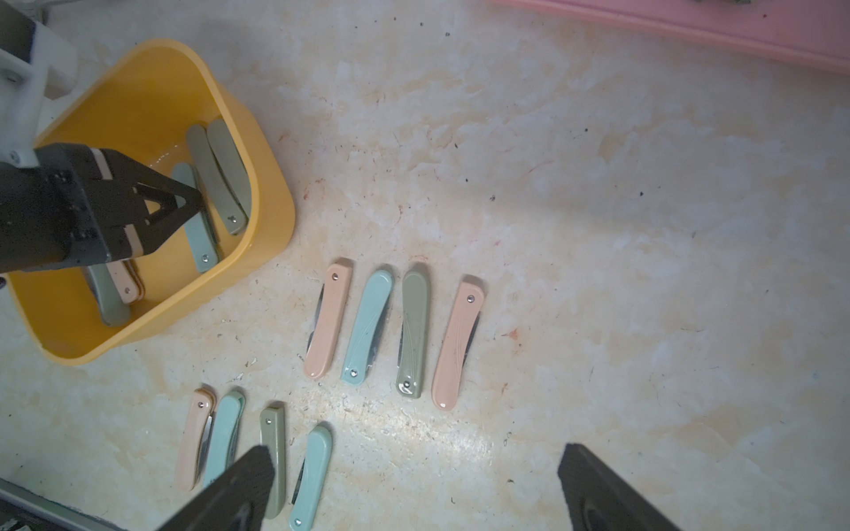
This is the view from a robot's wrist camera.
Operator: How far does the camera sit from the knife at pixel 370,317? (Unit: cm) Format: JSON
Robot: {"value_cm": 25.3}
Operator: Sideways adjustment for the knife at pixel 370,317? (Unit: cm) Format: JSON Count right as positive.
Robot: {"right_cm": -4.4}
